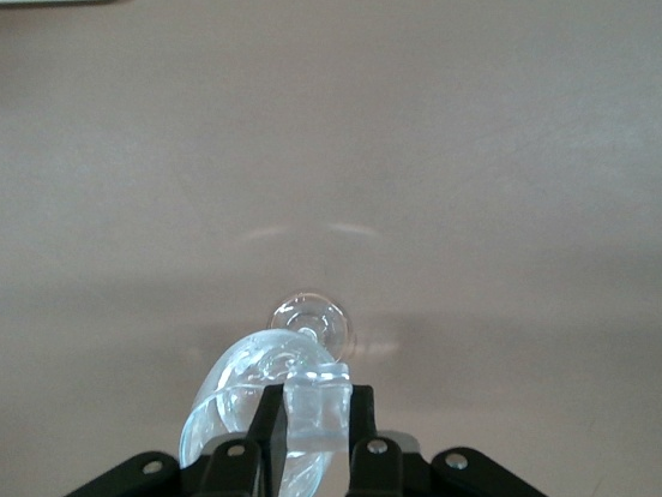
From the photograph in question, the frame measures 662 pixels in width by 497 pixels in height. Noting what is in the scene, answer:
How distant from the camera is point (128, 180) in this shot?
1.304 feet

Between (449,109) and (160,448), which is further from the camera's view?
(160,448)

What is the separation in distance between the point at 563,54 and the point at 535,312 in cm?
20.9

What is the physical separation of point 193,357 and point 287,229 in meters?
0.138

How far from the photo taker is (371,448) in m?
0.117

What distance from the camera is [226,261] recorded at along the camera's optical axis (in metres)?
0.396

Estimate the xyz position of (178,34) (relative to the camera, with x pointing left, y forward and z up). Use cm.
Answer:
(12.6, 38.4, 17.7)

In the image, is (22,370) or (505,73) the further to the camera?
(22,370)

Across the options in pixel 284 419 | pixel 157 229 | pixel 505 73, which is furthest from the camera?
pixel 157 229

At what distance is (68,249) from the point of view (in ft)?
1.337

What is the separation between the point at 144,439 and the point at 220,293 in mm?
150

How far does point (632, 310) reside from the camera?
371 mm

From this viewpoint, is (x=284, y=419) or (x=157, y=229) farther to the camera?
(x=157, y=229)

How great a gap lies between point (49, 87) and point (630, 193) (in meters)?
0.490

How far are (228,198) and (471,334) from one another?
23.3 centimetres

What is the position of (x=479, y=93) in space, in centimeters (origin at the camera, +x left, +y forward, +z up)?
(-11.9, 36.7, 12.5)

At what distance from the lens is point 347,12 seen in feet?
1.216

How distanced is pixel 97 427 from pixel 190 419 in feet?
0.953

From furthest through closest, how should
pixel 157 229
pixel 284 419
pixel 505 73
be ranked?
1. pixel 157 229
2. pixel 505 73
3. pixel 284 419

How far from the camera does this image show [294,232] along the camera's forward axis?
0.389 m

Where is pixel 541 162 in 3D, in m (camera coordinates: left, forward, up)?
(-0.170, 0.367, 0.070)

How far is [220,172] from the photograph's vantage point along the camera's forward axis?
15.37 inches

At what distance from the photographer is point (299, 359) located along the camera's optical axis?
0.186m
